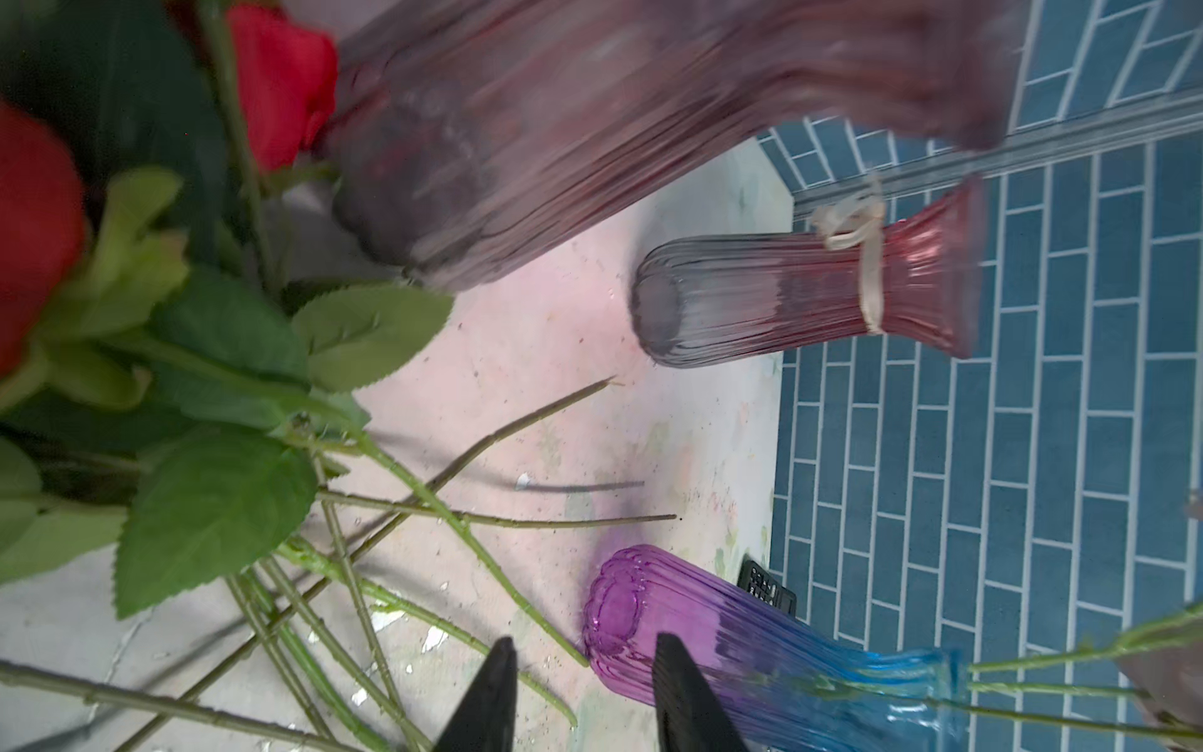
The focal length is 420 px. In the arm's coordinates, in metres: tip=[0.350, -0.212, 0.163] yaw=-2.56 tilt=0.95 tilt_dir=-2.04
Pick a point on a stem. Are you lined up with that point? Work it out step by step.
Stem: pixel (110, 693)
Spot straight below the gripper: (336, 529)
Offset right in the picture ≈ -0.066 m
Offset up in the picture ≈ -0.038 m
Picture right, in the arm's axes = (cos(yaw), sin(yaw)) = (cos(-2.56), sin(-2.56)) = (-0.836, -0.549)
Picture up, in the arm's axes = (-sin(yaw), cos(yaw)) = (0.549, -0.836)
Move = offset right * picture right + offset up * picture up = -0.066 * (-0.836, -0.549) + (-0.038) * (0.549, -0.836) = (0.034, 0.068) m
Target = tip + move = (0.350, -0.212) + (0.034, 0.068) = (0.384, -0.144) m
Length of the move = sqrt(0.034^2 + 0.068^2) = 0.076 m
Lined up (within 0.02 m)? 0.076 >= 0.02, so no
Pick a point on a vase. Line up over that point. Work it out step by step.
Vase: pixel (816, 695)
Spot straight below the gripper: (336, 529)
Offset right in the picture ≈ 0.193 m
Offset up in the picture ≈ -0.107 m
Picture right, in the arm's axes = (cos(yaw), sin(yaw)) = (cos(-2.56), sin(-2.56)) = (-0.836, -0.549)
Picture up, in the arm's axes = (-sin(yaw), cos(yaw)) = (0.549, -0.836)
Move = offset right * picture right + offset up * picture up = 0.193 * (-0.836, -0.549) + (-0.107) * (0.549, -0.836) = (-0.220, -0.017) m
Target = tip + move = (0.350, -0.212) + (-0.220, -0.017) = (0.130, -0.229) m
Length of the move = sqrt((-0.220)^2 + (-0.017)^2) = 0.221 m
Lined up before the move (within 0.02 m)? 0.221 >= 0.02, so no
